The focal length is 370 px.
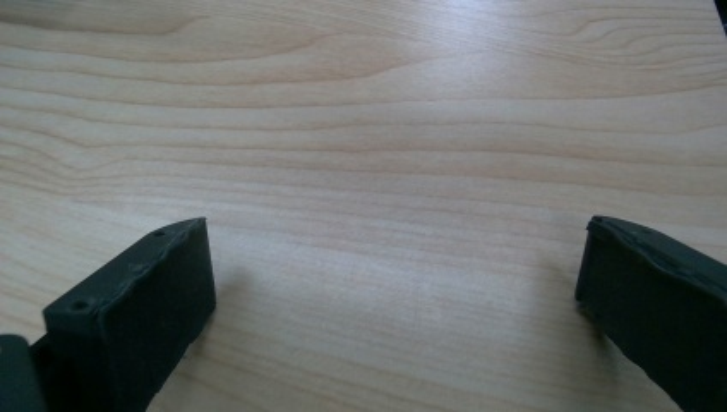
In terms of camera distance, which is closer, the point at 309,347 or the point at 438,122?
the point at 309,347

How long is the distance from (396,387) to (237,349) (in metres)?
0.04

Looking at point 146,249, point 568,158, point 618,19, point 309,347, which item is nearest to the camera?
point 146,249

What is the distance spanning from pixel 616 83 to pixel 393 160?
0.09 meters

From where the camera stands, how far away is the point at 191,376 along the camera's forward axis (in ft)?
0.29

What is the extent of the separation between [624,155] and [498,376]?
0.08 m

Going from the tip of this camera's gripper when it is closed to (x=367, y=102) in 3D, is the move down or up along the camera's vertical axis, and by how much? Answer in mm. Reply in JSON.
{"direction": "up", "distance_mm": 42}

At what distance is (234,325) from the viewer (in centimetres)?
9.5

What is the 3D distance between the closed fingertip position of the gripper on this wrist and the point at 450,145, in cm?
3.3

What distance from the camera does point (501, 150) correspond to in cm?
11.8

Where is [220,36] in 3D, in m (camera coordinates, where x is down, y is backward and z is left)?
(-0.065, -0.142, 0.055)

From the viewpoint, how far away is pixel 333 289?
0.10 meters

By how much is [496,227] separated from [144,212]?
0.10m

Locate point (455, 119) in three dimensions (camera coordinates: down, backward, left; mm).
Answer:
(-29, -123, -31)

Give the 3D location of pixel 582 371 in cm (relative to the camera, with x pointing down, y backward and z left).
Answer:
(4.0, -8.9, -5.3)

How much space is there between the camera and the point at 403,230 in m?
0.11

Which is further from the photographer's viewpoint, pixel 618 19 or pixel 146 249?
pixel 618 19

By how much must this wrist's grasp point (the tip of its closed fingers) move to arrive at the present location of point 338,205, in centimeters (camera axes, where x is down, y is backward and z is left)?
(-0.7, 0.3, 1.6)

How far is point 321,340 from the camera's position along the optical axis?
0.305ft

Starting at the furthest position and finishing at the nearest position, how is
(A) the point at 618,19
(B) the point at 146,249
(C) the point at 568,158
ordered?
(A) the point at 618,19, (C) the point at 568,158, (B) the point at 146,249

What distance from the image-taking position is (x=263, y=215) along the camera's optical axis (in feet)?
0.36

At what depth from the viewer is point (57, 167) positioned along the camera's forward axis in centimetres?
11.7

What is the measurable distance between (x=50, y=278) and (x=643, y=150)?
179 mm

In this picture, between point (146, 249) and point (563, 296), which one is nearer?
point (146, 249)

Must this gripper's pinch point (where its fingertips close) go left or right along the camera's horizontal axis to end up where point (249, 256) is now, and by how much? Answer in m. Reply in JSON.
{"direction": "left", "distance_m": 0.040}

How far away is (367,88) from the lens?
129mm

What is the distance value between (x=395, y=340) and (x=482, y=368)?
2.2 centimetres
